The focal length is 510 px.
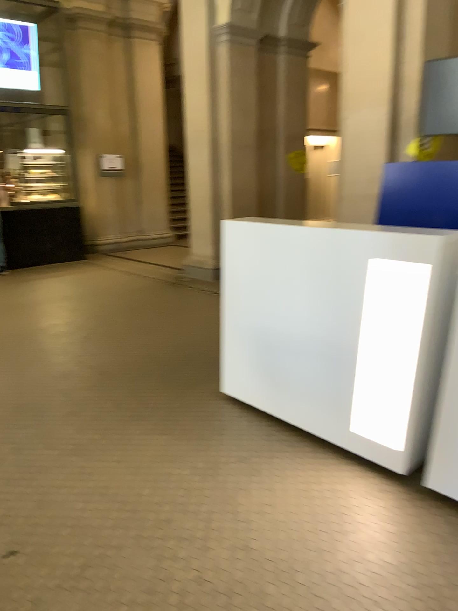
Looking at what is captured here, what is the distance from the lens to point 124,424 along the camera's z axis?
117 inches

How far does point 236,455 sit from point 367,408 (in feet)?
2.34

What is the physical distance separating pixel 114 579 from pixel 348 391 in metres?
1.34

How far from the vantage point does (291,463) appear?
101 inches

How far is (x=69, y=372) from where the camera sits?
3795 millimetres

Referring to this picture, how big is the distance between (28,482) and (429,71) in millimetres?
3824

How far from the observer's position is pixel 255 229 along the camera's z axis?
2.75 metres

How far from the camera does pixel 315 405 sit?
2.73 m

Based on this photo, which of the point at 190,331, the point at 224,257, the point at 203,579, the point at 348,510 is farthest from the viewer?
the point at 190,331

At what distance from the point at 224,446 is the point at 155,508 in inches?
23.3

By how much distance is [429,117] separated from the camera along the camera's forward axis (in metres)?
3.81

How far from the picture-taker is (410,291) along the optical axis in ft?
7.04

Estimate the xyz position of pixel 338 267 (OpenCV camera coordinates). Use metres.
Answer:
(0.51, -0.17, 2.39)

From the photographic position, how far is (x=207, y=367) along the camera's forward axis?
151 inches

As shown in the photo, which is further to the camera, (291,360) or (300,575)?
(291,360)

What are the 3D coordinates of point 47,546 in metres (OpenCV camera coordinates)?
(-0.72, 0.96, 2.02)

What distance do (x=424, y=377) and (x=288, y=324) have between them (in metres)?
0.76

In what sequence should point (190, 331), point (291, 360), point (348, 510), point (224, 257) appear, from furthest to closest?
1. point (190, 331)
2. point (224, 257)
3. point (291, 360)
4. point (348, 510)

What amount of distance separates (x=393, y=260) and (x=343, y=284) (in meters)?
0.30

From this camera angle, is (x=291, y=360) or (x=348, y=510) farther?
(x=291, y=360)

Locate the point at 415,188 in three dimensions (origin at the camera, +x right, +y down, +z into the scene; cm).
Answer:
(135, -84, 371)

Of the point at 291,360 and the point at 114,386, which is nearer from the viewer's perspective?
the point at 291,360

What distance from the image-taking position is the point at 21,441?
2.82 meters
